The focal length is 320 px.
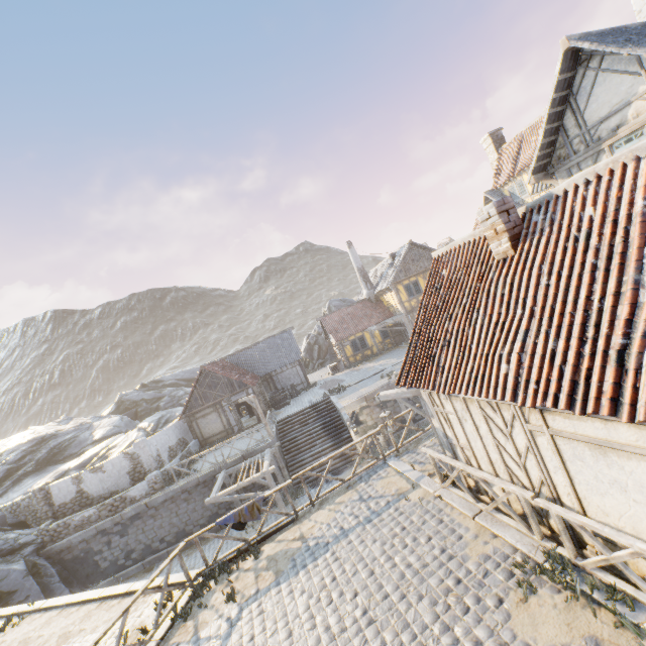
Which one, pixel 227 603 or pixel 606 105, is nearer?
pixel 227 603

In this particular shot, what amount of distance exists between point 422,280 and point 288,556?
85.9 ft

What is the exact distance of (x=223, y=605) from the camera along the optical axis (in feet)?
26.5

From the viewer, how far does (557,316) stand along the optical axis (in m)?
5.27

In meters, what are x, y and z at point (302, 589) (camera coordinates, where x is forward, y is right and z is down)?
(7.48, -0.48, 6.18)

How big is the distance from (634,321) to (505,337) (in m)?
2.01

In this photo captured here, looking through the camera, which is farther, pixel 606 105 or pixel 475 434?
pixel 606 105

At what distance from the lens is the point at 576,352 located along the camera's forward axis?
4.76m

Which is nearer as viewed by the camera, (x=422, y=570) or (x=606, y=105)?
(x=422, y=570)

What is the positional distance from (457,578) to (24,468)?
111 ft

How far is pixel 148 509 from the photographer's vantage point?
1883 cm

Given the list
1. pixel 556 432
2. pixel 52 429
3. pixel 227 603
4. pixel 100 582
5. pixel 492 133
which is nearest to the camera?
pixel 556 432

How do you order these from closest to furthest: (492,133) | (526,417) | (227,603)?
(526,417) → (227,603) → (492,133)

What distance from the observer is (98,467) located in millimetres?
19641

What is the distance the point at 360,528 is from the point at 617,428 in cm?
670

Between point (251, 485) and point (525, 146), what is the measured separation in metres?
31.4

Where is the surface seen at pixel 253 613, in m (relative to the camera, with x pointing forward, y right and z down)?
(7.42, -1.59, 6.67)

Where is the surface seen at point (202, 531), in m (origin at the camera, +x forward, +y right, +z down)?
(9.65, -3.60, 6.23)

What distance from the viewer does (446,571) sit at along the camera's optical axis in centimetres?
638

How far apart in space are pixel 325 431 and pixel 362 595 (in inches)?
615

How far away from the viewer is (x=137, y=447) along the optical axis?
19.9 metres

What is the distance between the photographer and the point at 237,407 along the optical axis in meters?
30.9

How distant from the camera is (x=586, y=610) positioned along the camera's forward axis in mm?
4812
